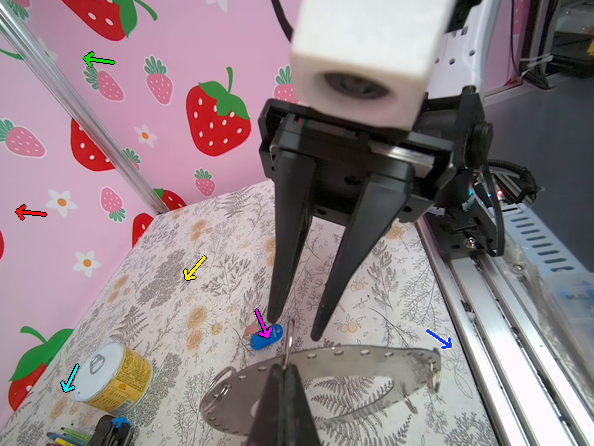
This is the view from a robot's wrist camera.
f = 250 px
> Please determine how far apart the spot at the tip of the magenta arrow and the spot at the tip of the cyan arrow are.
That's roughly 38.3 cm.
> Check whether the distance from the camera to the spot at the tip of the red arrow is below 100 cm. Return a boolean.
true
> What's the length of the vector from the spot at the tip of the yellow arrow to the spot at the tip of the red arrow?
38.8 cm
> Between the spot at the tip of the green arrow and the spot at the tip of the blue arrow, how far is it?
My estimate is 88.6 cm.
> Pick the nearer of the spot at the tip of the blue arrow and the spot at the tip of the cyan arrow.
It looks like the spot at the tip of the blue arrow is nearer.
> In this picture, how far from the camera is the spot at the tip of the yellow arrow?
Looks like 49.8 cm.
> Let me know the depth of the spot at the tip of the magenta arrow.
Somewhere near 33.6 cm.
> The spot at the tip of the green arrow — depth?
Close to 58.5 cm.
